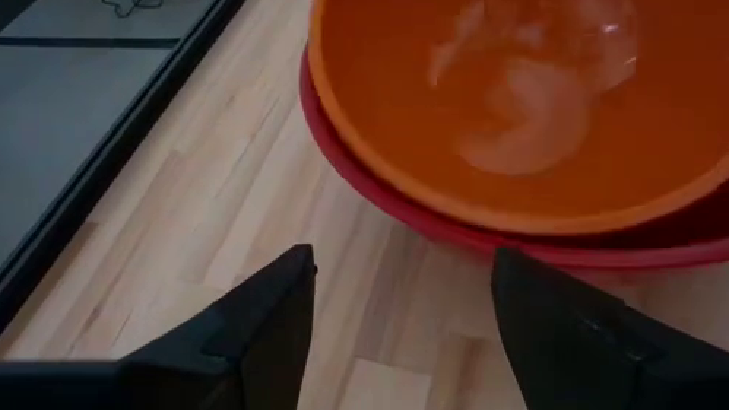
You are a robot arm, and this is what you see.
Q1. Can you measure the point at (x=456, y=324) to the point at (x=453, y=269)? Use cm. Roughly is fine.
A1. 3

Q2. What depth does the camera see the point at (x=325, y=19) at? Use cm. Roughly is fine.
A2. 23

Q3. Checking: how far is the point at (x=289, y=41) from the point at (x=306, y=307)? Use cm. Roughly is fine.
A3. 40

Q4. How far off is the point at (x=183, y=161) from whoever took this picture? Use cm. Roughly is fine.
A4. 39

